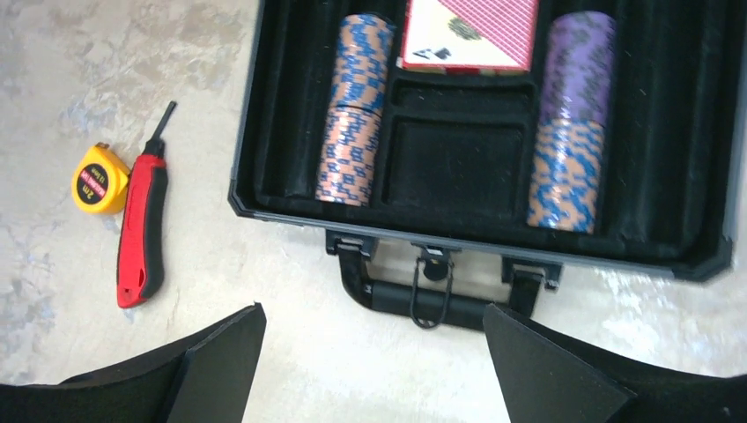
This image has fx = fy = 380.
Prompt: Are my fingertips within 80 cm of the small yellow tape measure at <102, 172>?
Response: Yes.

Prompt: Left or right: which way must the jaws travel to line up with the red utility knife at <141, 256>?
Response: Left.

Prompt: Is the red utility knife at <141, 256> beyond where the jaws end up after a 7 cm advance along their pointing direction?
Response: Yes.

